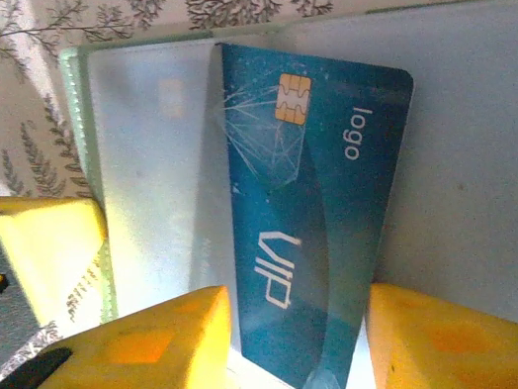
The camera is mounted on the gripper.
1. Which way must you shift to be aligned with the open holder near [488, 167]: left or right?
Right, no doubt.
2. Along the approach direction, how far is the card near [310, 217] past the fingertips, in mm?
I'd say 11 mm.
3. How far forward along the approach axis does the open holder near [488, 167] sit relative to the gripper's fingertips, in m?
I'd say 0.007 m.
